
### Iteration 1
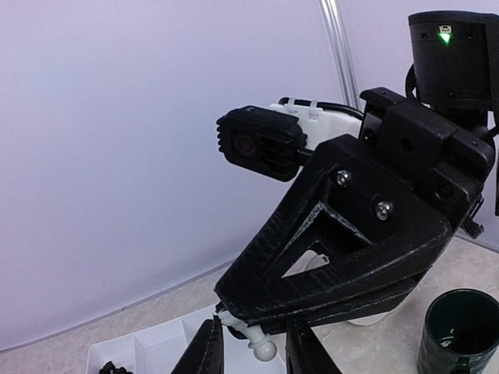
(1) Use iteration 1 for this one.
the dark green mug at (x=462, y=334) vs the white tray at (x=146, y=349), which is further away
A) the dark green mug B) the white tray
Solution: B) the white tray

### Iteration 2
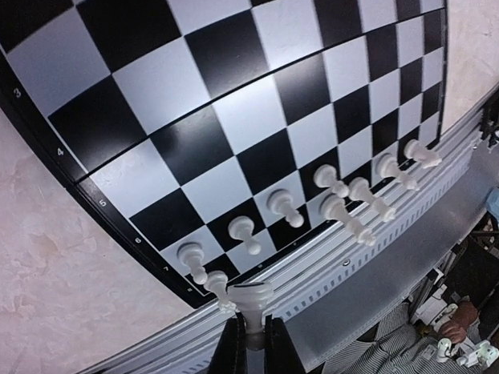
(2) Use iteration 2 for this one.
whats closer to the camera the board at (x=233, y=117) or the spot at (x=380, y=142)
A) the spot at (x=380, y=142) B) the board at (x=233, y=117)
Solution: B) the board at (x=233, y=117)
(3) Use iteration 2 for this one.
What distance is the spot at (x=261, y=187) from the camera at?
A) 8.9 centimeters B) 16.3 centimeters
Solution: B) 16.3 centimeters

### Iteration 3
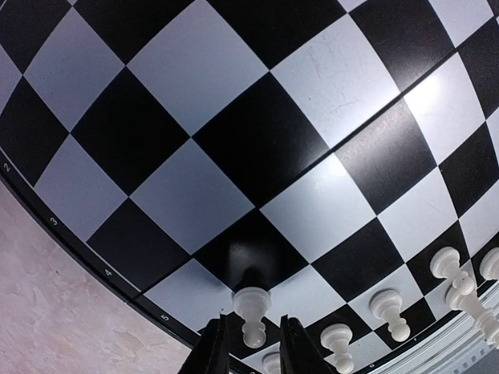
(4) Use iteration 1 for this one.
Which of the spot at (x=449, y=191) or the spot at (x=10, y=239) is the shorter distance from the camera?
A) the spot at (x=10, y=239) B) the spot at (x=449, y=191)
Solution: B) the spot at (x=449, y=191)
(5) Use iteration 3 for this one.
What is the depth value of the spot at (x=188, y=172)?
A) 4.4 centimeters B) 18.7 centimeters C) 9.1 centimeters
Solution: C) 9.1 centimeters
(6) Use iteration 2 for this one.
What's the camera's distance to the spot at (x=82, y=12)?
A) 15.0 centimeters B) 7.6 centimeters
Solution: B) 7.6 centimeters
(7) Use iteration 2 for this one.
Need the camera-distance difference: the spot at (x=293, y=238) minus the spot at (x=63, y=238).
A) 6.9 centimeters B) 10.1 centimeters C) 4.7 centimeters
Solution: A) 6.9 centimeters
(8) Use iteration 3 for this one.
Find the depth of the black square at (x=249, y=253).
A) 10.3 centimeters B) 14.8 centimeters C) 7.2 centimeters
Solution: A) 10.3 centimeters
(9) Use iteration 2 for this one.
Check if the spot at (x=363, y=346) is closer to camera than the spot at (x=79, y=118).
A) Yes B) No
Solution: B) No
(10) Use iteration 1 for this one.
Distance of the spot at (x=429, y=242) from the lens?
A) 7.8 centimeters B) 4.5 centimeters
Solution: A) 7.8 centimeters
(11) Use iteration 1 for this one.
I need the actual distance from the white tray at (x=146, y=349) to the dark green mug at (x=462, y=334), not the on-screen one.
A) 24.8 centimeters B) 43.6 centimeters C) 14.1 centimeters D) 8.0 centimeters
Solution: B) 43.6 centimeters
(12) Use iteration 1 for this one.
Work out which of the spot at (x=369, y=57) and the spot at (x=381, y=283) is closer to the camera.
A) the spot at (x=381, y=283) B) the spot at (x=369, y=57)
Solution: A) the spot at (x=381, y=283)
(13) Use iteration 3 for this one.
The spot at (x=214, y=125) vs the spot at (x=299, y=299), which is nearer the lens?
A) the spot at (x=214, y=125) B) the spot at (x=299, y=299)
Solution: A) the spot at (x=214, y=125)
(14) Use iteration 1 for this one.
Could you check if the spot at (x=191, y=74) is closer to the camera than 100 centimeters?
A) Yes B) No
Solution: A) Yes
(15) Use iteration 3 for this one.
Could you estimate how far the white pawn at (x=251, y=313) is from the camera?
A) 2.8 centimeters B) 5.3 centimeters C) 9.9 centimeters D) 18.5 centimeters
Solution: C) 9.9 centimeters
